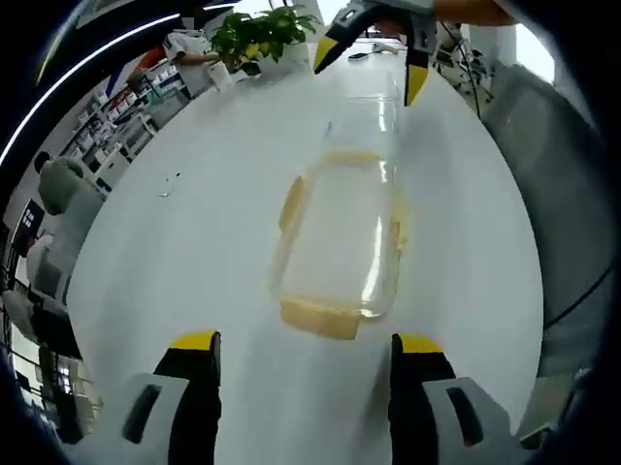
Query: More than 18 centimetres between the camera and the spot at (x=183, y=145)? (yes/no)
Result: yes
